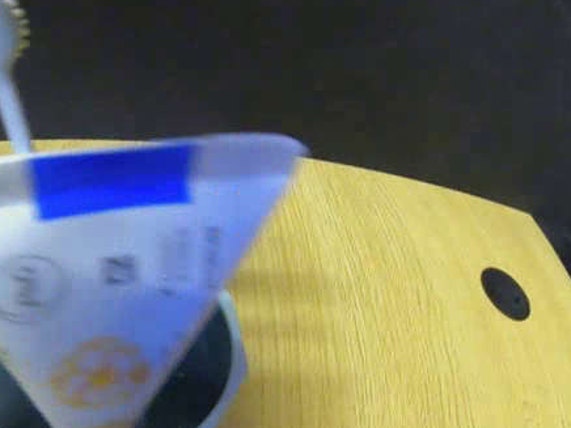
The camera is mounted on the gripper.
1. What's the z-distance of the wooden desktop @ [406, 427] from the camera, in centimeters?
20.1 cm.
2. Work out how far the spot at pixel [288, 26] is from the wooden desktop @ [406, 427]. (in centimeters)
28.3 cm.
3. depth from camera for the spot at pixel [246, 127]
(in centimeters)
33.9 cm.
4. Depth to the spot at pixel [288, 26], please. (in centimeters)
27.0 cm.
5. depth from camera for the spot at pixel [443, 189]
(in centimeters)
41.5 cm.
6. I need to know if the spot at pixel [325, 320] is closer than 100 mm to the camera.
No.
